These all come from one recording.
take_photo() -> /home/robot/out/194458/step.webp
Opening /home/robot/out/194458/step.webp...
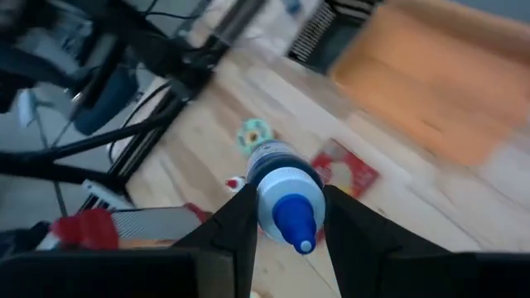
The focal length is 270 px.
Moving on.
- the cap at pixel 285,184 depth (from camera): 0.10 metres
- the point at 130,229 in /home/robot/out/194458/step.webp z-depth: 0.38 metres
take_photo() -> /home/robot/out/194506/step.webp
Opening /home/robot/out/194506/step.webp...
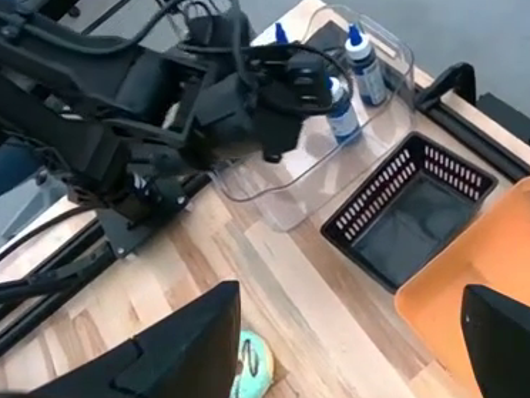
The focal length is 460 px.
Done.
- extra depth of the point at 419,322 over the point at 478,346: 0.36 metres
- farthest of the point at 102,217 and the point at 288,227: the point at 102,217
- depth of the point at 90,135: 0.54 metres
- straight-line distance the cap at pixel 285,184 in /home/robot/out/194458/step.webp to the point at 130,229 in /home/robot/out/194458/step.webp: 0.36 metres
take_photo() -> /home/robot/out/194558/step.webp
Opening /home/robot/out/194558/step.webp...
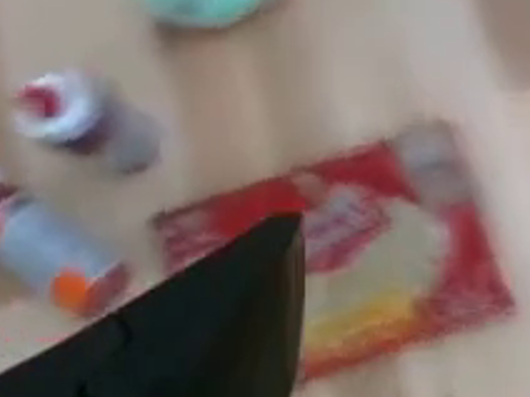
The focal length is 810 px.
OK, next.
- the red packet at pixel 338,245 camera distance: 0.42 metres
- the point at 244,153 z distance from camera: 0.45 metres
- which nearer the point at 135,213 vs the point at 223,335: the point at 223,335
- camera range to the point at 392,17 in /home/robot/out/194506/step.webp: 1.84 metres
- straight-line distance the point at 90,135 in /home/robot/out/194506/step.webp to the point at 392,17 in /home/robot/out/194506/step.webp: 1.62 metres
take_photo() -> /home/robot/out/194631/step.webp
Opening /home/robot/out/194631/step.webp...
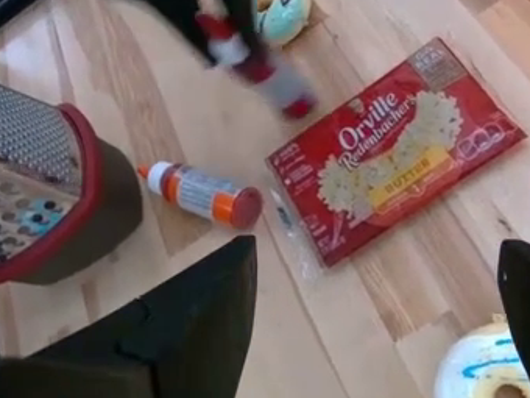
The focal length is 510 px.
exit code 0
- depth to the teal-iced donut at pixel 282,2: 0.42 metres
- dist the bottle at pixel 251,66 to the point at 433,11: 0.16 metres
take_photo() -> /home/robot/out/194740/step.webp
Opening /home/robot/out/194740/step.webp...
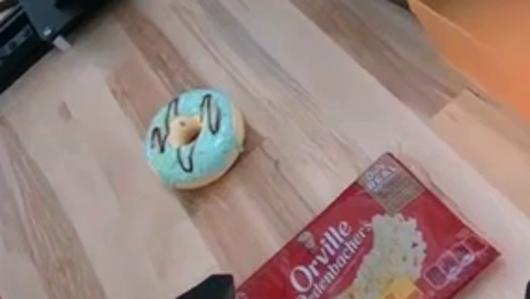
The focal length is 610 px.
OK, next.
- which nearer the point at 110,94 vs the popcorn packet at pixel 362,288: the popcorn packet at pixel 362,288
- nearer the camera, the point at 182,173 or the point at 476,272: the point at 476,272
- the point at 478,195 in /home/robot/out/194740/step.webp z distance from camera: 0.37 metres
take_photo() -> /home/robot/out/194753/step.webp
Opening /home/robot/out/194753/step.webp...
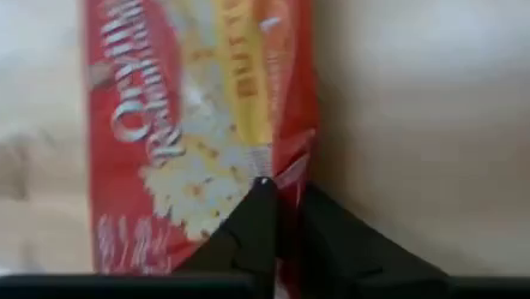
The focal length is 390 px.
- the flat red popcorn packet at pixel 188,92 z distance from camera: 0.13 metres
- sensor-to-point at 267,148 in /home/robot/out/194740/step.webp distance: 0.47 metres
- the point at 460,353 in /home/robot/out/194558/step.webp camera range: 0.41 metres
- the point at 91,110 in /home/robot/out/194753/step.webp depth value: 0.15 metres
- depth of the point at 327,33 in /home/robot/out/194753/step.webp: 0.11 metres
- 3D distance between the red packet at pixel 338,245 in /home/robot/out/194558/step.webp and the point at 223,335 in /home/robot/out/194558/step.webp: 0.34 metres
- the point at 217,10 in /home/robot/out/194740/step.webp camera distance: 0.58 metres
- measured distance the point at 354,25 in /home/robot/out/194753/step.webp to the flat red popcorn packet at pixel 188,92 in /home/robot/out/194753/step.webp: 0.06 metres
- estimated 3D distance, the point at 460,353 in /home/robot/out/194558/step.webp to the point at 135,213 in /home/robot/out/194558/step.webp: 0.19 metres
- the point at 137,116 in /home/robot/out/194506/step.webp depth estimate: 0.39 metres
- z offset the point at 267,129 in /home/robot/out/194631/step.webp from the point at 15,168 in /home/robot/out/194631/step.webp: 0.07 metres
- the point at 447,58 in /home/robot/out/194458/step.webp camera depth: 0.44 metres
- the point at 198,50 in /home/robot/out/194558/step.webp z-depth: 0.46 metres
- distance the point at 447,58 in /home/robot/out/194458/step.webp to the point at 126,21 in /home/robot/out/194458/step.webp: 0.60 metres
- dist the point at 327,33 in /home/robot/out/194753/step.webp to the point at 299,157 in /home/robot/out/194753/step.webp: 0.04 metres
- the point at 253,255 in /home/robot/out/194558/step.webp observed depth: 0.09 metres
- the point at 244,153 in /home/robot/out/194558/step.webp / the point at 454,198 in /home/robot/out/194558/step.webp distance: 0.12 metres
